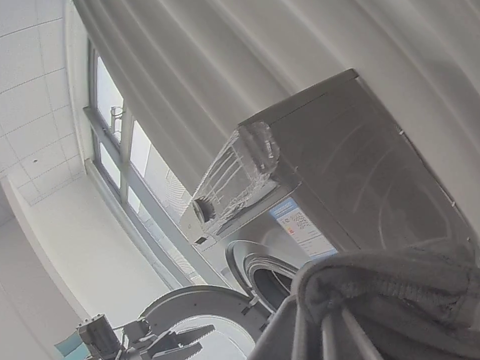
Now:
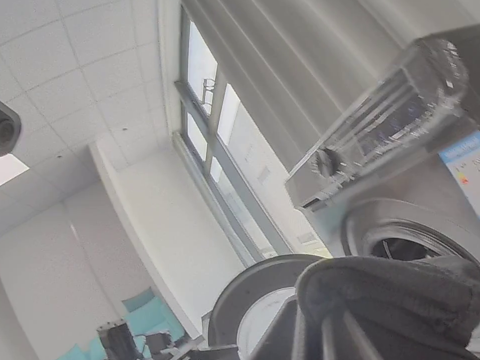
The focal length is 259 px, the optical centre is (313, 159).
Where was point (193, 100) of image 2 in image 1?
[104, 127]
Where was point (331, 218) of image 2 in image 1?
[219, 254]
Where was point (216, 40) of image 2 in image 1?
[119, 74]
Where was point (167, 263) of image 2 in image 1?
[93, 300]
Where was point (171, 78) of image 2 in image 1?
[80, 104]
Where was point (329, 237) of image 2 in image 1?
[221, 268]
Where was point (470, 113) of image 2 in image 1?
[282, 183]
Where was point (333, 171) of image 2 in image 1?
[206, 218]
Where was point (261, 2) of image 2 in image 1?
[157, 41]
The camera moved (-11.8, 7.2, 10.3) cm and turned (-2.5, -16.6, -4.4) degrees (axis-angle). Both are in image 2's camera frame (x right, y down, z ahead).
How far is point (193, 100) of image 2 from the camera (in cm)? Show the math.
In image 1: (104, 127)
Lens distortion: too large to triangulate
Depth ≈ 298.8 cm
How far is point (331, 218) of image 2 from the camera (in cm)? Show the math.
In image 1: (219, 254)
Lens distortion: too large to triangulate
Depth ≈ 62.5 cm
